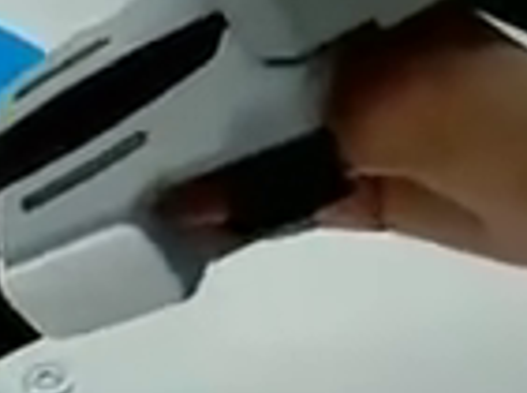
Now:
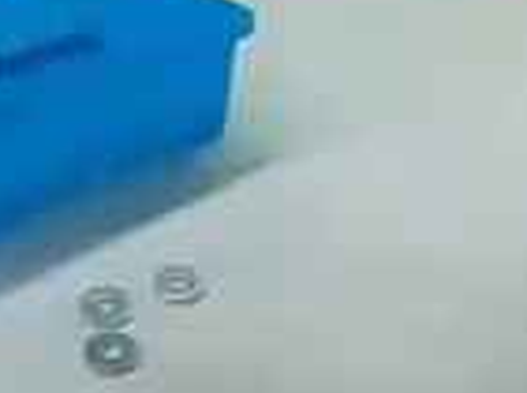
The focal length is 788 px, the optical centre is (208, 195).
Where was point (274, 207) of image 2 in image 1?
hidden
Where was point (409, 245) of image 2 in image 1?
[277, 332]
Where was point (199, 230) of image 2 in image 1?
hidden
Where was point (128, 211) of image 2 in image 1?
out of view
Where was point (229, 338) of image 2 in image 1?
out of view
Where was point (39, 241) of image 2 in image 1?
out of view
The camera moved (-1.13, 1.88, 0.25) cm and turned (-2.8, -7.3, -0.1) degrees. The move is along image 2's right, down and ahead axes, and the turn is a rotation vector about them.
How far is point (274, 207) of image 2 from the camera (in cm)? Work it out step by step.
In image 1: hidden, so can't triangulate
Estimated depth ≈ 29.3 cm
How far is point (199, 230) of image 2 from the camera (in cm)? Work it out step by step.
In image 1: hidden, so can't triangulate
Estimated depth ≈ 28.0 cm
